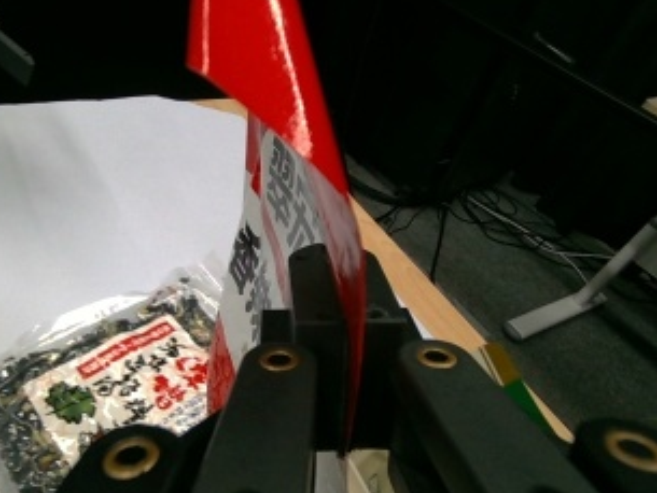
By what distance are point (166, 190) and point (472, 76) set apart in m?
1.27

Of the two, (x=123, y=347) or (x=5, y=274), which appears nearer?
(x=123, y=347)

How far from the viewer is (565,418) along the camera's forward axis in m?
1.35

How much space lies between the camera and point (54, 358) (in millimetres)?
321

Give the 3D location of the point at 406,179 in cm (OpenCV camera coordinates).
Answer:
(29.2, -25.7, 183.2)

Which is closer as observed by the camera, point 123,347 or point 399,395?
point 399,395

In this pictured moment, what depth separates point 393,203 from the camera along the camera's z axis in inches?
73.33

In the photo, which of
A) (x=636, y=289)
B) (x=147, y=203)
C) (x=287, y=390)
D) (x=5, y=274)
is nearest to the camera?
(x=287, y=390)

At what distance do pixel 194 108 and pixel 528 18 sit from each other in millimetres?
1215

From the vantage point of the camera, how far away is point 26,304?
0.36 m

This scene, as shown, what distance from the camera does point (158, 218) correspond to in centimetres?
48.0

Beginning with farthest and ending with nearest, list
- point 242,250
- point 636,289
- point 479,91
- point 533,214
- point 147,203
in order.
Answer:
1. point 533,214
2. point 636,289
3. point 479,91
4. point 147,203
5. point 242,250

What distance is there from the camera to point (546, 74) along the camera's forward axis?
105.9cm

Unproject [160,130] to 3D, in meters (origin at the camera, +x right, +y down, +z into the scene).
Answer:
(-0.221, -0.153, 0.598)

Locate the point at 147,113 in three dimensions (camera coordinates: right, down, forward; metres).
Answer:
(-0.246, -0.182, 0.616)

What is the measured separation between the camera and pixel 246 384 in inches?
2.53

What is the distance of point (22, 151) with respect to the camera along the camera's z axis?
49.0 cm

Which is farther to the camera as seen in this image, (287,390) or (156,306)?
(156,306)

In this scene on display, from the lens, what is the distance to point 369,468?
302 mm

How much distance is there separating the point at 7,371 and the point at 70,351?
41 mm

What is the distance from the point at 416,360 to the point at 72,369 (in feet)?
1.06

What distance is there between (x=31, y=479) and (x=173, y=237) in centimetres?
25.0

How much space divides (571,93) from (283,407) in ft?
3.77
